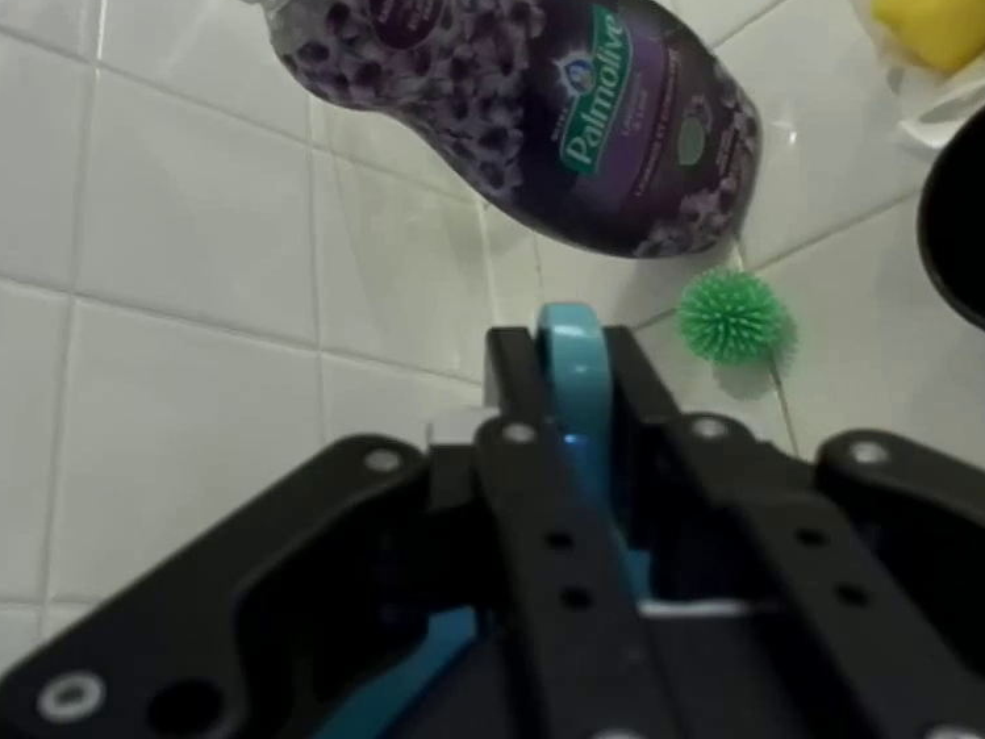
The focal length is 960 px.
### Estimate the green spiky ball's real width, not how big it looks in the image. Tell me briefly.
Something like 0.041 m.

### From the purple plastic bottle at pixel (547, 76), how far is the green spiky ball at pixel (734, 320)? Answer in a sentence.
I'd say 0.118 m.

